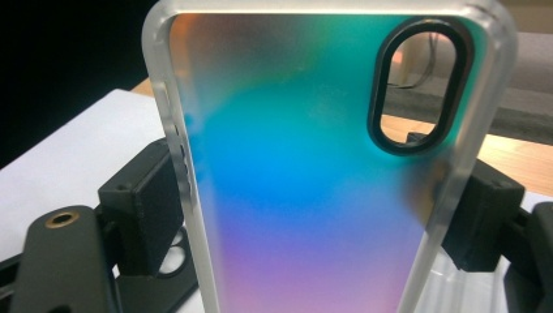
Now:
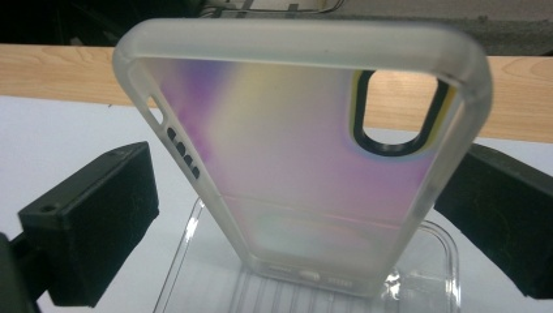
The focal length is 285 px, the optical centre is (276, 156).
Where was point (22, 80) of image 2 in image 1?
hidden
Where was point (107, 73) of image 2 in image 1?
hidden
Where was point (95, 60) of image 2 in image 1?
hidden
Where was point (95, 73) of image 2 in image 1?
hidden
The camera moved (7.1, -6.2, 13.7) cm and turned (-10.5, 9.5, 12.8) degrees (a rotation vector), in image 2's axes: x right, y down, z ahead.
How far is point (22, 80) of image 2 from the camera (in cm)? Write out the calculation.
Same point in image 1: hidden, so can't triangulate
Estimated depth ≈ 35.4 cm
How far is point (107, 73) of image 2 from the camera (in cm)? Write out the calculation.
Same point in image 1: hidden, so can't triangulate
Estimated depth ≈ 32.9 cm
